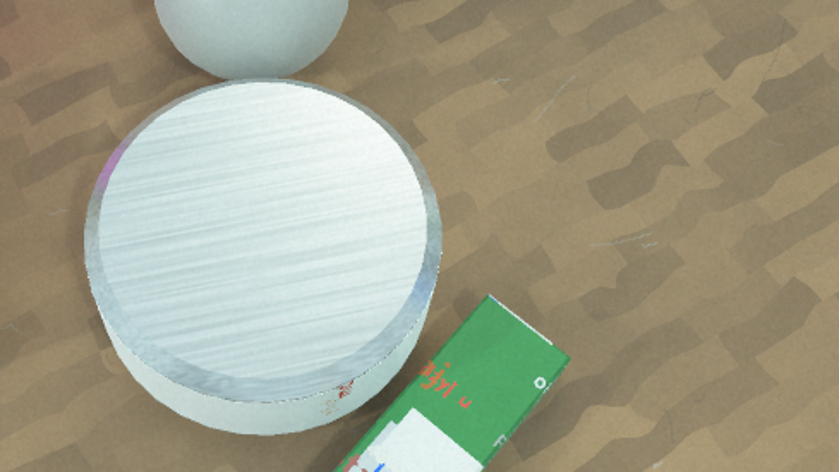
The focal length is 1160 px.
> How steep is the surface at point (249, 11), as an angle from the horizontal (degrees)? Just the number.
51
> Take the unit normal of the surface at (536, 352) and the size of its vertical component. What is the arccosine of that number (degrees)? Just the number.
0
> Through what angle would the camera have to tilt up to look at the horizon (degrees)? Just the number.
64
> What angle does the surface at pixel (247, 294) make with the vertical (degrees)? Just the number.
90
